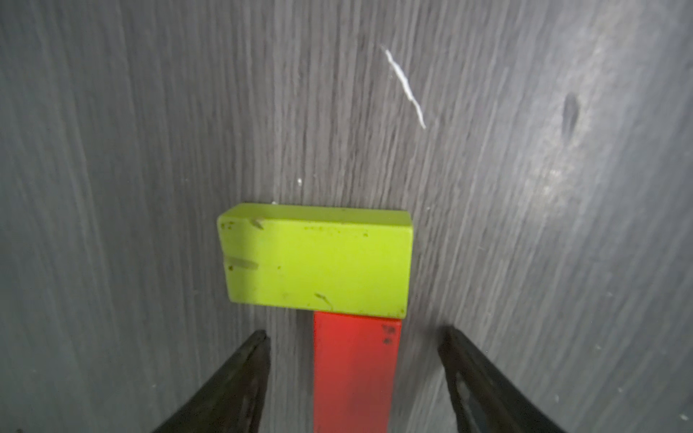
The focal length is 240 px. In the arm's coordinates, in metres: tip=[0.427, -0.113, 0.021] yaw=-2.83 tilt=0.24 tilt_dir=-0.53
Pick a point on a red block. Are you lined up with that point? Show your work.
Red block: at (357, 341)
Going straight down, the gripper lands at: (352, 345)
Offset right in the image ≈ 0.003 m
Offset up in the image ≈ 0.012 m
Image right, in the arm's axes = (cos(yaw), sin(yaw)) = (cos(-2.83), sin(-2.83)) = (-0.952, -0.307)
Image up, in the arm's axes = (-sin(yaw), cos(yaw)) = (0.307, -0.952)
Move = offset right × image right + offset up × image up = 0.003 × (-0.952, -0.307) + 0.012 × (0.307, -0.952) = (0.001, -0.012) m
Goal = tip + move = (0.427, -0.113) + (0.001, -0.012) = (0.428, -0.125) m
Distance to move = √(0.001² + (-0.012)²) = 0.012 m
Lined up (within 0.02 m)? 0.012 < 0.02, so yes
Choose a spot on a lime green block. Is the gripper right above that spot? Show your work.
Lime green block: at (323, 259)
Going straight down, the gripper lands at: (352, 345)
Offset right in the image ≈ -0.007 m
Offset up in the image ≈ 0.041 m
Image right, in the arm's axes = (cos(yaw), sin(yaw)) = (cos(-2.83), sin(-2.83)) = (-0.952, -0.307)
Image up, in the arm's axes = (-sin(yaw), cos(yaw)) = (0.307, -0.952)
Move = offset right × image right + offset up × image up = -0.007 × (-0.952, -0.307) + 0.041 × (0.307, -0.952) = (0.019, -0.037) m
Goal = tip + move = (0.427, -0.113) + (0.019, -0.037) = (0.446, -0.150) m
Distance to move = √(0.019² + (-0.037)²) = 0.042 m
Lined up (within 0.02 m)? 0.042 ≥ 0.02, so no
